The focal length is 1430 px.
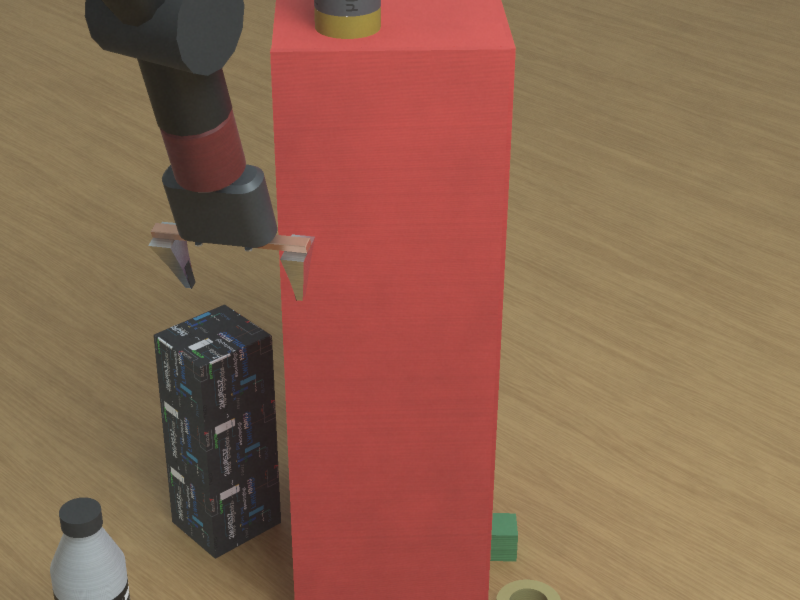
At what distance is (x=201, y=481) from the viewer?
120.1cm

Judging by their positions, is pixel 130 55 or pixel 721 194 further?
pixel 721 194

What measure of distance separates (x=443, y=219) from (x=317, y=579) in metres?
0.33

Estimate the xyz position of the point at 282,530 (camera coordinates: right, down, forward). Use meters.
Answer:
(-0.104, 0.205, 1.268)

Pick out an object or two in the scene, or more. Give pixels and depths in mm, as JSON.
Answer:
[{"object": "block", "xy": [504, 537], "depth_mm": 1221}]

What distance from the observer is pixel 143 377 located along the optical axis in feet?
4.83

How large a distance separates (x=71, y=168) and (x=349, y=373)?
97.6cm

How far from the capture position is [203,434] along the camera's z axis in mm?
1168

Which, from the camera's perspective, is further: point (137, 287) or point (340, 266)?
point (137, 287)

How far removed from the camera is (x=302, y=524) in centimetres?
109.5

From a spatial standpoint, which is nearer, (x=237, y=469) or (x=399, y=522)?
(x=399, y=522)

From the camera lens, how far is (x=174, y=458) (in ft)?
4.02

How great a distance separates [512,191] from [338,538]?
824mm

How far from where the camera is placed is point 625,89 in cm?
212.3

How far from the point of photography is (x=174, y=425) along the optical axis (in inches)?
47.35

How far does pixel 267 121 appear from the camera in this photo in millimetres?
2018

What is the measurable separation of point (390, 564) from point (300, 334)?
8.85 inches

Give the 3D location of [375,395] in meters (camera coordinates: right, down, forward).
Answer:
(-0.018, 0.069, 1.035)
